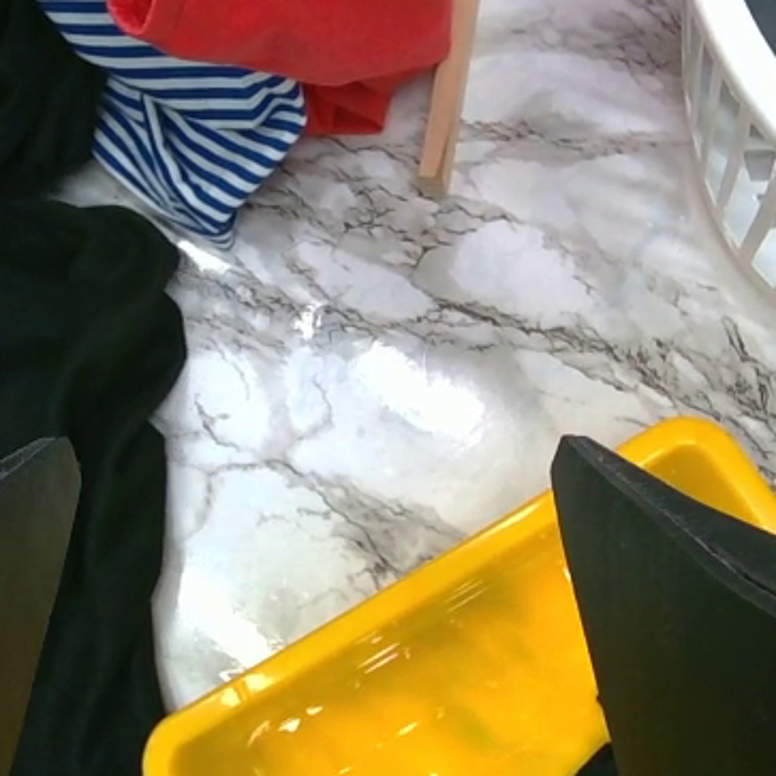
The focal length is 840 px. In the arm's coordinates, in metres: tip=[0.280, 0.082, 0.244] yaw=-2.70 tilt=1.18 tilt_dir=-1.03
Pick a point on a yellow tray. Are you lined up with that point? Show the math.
Yellow tray: pixel (417, 727)
Going straight down, the gripper lands at: (460, 544)
Error right in the picture: about -0.021 m
Error up in the picture: about -0.074 m
Picture right, in the arm's axes = (cos(yaw), sin(yaw)) = (cos(-2.70), sin(-2.70)) = (-0.904, -0.427)
Picture up, in the arm's axes = (-sin(yaw), cos(yaw)) = (0.427, -0.904)
Move = error right * picture right + error up * picture up = -0.021 * (-0.904, -0.427) + (-0.074) * (0.427, -0.904) = (-0.013, 0.076) m
Goal = tip + move = (0.280, 0.082) + (-0.013, 0.076) = (0.267, 0.158) m
Distance to move = sqrt((-0.013)^2 + 0.076^2) = 0.077 m
Lined up (within 0.02 m)? 0.077 >= 0.02, so no
